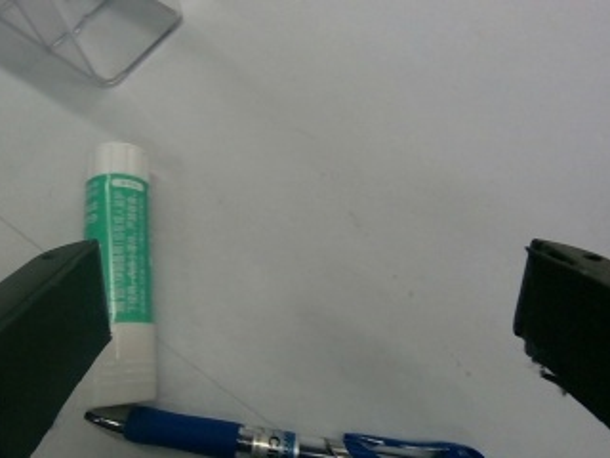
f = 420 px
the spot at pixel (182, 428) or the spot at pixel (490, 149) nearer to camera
Looks like the spot at pixel (182, 428).
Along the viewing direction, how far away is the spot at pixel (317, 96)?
I'd estimate 20.1 cm.
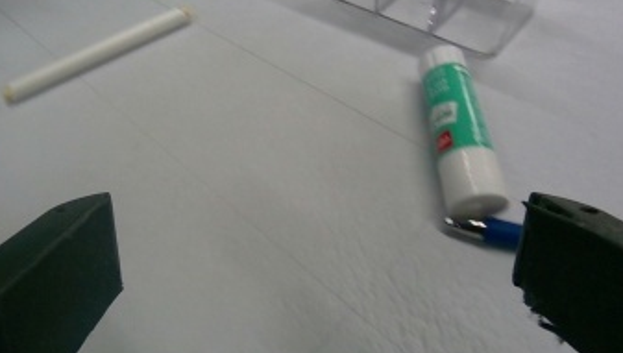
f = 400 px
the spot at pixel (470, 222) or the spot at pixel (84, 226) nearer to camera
Looks like the spot at pixel (84, 226).
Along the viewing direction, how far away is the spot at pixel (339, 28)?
I'd estimate 28.5 cm.
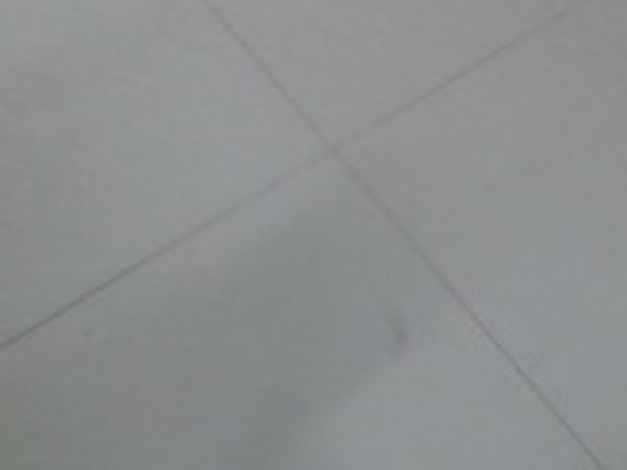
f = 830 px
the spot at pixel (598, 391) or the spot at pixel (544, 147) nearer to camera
Looks like the spot at pixel (598, 391).
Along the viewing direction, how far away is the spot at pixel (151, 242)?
I'd estimate 19.2 cm.
